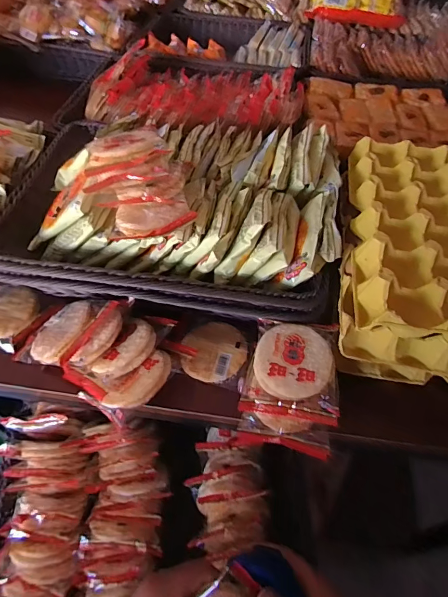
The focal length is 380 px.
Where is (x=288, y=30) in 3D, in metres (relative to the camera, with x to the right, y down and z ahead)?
(0.165, -0.683, 0.909)

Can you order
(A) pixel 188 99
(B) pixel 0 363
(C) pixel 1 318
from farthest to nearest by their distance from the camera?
(A) pixel 188 99 > (B) pixel 0 363 > (C) pixel 1 318

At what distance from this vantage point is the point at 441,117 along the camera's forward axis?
66.3cm

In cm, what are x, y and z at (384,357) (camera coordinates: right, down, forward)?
(15.7, 5.7, 37.1)

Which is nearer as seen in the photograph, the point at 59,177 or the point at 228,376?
the point at 228,376

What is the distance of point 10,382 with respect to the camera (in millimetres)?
548

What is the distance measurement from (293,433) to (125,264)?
265 millimetres

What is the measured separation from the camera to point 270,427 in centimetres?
38.7

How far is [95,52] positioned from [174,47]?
6.77 inches

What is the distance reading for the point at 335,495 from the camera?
2.618 ft

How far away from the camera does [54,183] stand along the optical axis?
20.18 inches

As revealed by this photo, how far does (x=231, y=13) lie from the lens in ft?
3.249

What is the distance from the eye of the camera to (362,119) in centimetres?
64.3

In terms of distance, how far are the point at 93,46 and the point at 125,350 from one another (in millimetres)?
740

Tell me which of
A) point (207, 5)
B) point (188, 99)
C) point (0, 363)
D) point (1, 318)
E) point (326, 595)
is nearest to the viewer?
point (326, 595)

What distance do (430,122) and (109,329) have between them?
651 millimetres

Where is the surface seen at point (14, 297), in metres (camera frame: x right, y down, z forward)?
(-0.257, -0.003, 0.489)

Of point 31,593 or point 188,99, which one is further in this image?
point 188,99

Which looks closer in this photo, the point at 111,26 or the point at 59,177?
the point at 59,177

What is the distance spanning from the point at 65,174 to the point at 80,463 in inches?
14.89

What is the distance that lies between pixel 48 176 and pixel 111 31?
491mm

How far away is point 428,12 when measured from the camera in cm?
107.5

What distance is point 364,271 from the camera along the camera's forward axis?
384mm
